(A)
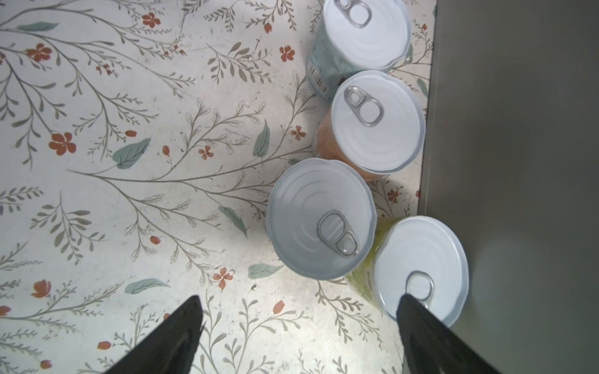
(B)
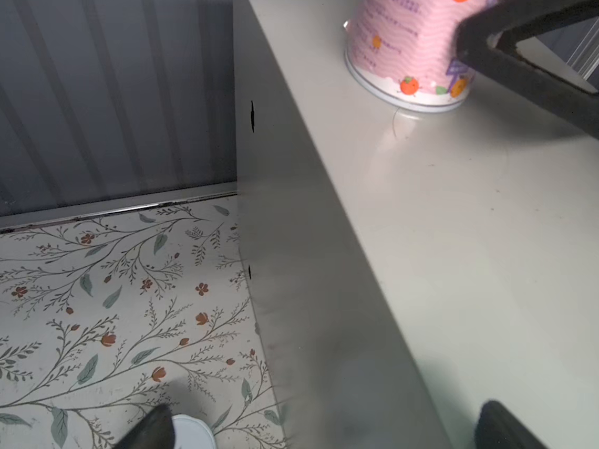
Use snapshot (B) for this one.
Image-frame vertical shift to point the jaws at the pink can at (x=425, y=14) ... Up
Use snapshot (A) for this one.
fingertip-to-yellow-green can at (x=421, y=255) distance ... 103 mm
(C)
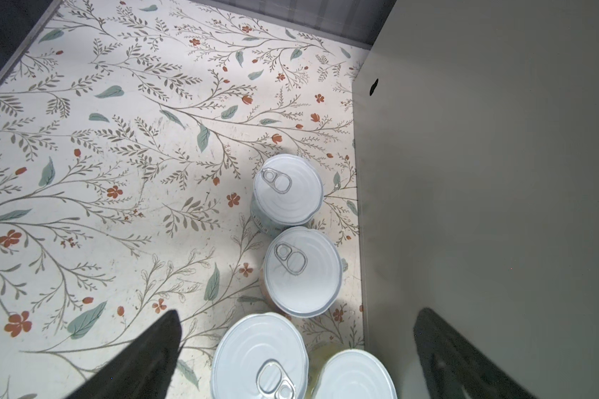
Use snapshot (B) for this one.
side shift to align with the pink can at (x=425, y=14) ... 46 mm right
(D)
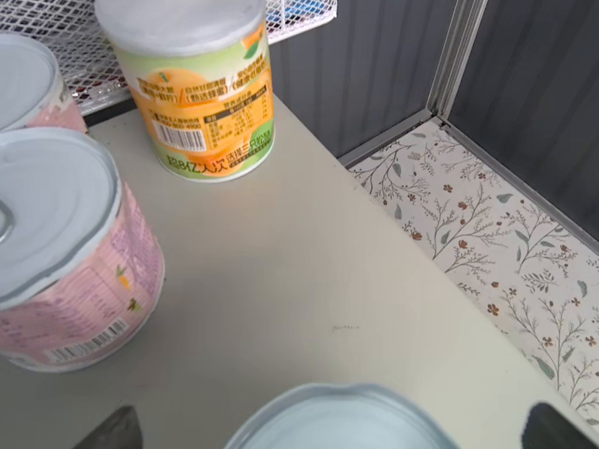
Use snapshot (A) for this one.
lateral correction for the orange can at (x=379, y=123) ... 61 mm right
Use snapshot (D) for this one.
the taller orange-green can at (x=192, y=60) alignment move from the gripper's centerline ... 59 mm left, then 64 mm up
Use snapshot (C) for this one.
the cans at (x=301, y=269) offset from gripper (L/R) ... 6 mm right
